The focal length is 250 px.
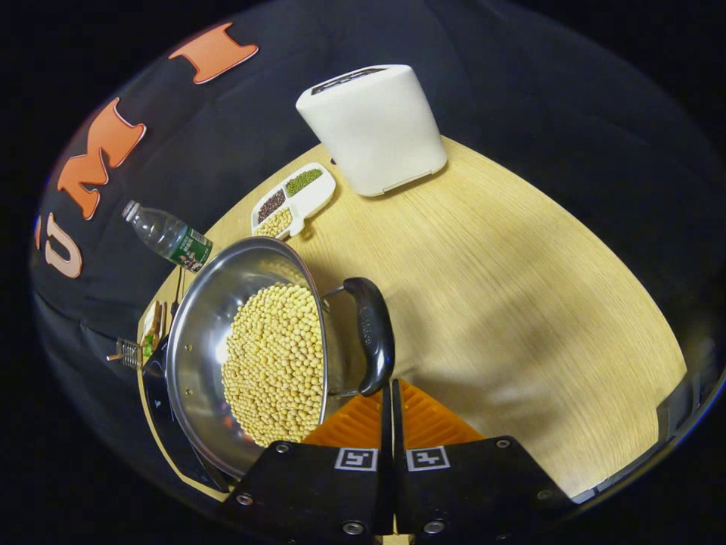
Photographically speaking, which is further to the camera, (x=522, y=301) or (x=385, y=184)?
(x=385, y=184)

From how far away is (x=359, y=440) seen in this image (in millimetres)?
78

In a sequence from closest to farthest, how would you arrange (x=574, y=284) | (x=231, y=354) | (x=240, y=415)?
(x=574, y=284) → (x=240, y=415) → (x=231, y=354)

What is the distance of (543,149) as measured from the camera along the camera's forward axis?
458 mm

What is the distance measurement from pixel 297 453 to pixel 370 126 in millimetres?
259

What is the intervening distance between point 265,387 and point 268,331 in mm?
67

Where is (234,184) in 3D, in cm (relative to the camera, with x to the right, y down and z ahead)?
(-34.2, -26.0, 53.4)

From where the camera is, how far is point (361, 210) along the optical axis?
28.0 cm

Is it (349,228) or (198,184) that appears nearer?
(349,228)

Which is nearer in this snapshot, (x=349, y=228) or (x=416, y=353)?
(x=416, y=353)

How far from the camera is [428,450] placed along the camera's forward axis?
5.9cm

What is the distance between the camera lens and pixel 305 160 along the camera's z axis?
0.464 m

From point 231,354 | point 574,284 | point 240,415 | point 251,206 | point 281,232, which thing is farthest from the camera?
point 251,206

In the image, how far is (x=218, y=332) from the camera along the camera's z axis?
275 mm

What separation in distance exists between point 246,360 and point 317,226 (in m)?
0.204

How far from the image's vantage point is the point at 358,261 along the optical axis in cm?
24.2

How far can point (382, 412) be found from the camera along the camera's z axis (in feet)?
0.320

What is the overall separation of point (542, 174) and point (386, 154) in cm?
65.3

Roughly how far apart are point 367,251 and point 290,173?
13.60 inches

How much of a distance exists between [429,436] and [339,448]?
0.039 metres

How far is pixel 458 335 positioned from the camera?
0.162 metres

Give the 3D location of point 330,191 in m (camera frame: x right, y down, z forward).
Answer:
(-0.046, -0.125, 0.311)

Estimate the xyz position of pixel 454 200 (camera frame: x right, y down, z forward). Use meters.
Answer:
(0.091, -0.083, 0.225)
